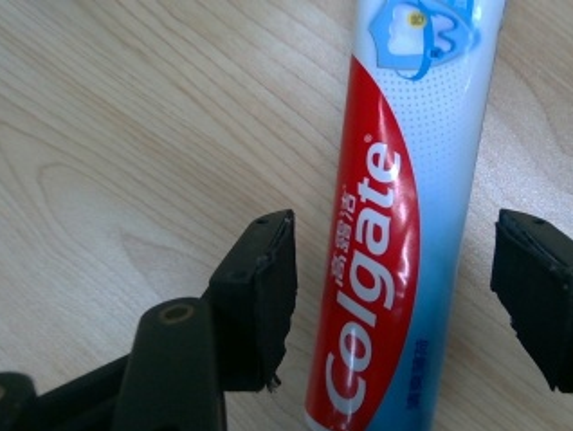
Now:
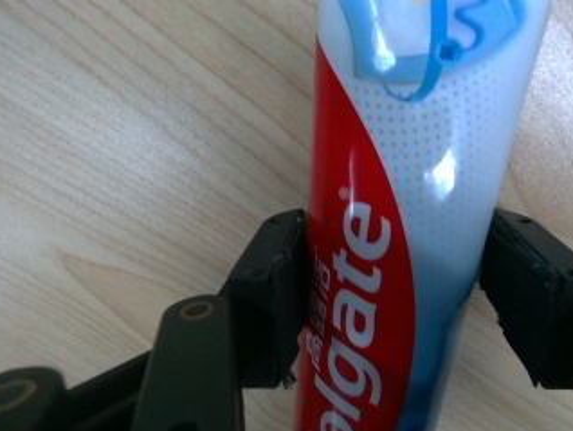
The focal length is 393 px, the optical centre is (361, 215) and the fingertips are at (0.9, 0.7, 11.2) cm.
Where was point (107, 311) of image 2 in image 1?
[147, 287]
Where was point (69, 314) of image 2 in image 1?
[112, 292]
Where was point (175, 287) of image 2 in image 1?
[213, 264]
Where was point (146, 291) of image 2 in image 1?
[188, 268]
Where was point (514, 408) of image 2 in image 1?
[515, 391]
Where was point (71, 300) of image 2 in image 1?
[118, 278]
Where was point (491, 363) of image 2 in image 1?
[489, 340]
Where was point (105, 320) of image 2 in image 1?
[142, 297]
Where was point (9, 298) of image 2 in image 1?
[65, 277]
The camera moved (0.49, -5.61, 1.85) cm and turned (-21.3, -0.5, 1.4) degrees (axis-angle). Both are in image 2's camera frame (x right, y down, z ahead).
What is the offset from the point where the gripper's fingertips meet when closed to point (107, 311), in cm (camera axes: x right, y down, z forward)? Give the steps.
Match in image 1: (147, 287)
Lens distortion: small
Without the rotation = (147, 287) rotated by (21.3, 0.5, -1.4) degrees = (152, 144)
Shift in y = 144 - 311 = -167 px
Pixels from centre = 144 - 215 = -71 px
Depth = (focal length * move down - pixels from centre * move ahead) / shift = (393 * (-5.61) - (-71) * 1.85) / (-167) = (-2204.73 - (-131.35)) / (-167) = -2073.38 / (-167) = 12.4 cm
Right of the camera = (x - centre x) * depth / focal length = (107 - 361) * 12.4 / 393 = -8.0 cm
Down from the camera = (y - centre y) * depth / focal length = (311 - 215) * 12.4 / 393 = 3.0 cm
Offset = (right, down, depth) - fingertips = (-8.0, 3.0, 12.4) - (0.9, 0.7, 11.2) = (-8.9, 2.3, 1.2) cm
Would closing now pinch that exact spot? no
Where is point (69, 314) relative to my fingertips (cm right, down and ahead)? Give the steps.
Match in image 1: (112, 292)
Lens distortion: small
Without the rotation = (112, 292) rotated by (21.3, 0.5, -1.4) degrees = (118, 150)
Shift in y = 150 - 314 = -164 px
Pixels from centre = 150 - 215 = -65 px
Depth = (focal length * move down - pixels from centre * move ahead) / shift = (393 * (-5.61) - (-65) * 1.85) / (-164) = (-2204.73 - (-120.25)) / (-164) = -2084.48 / (-164) = 12.7 cm
Right of the camera = (x - centre x) * depth / focal length = (69 - 361) * 12.7 / 393 = -9.4 cm
Down from the camera = (y - centre y) * depth / focal length = (314 - 215) * 12.7 / 393 = 3.2 cm
Offset = (right, down, depth) - fingertips = (-9.4, 3.2, 12.7) - (0.9, 0.7, 11.2) = (-10.3, 2.5, 1.5) cm
Would closing now pinch that exact spot? no
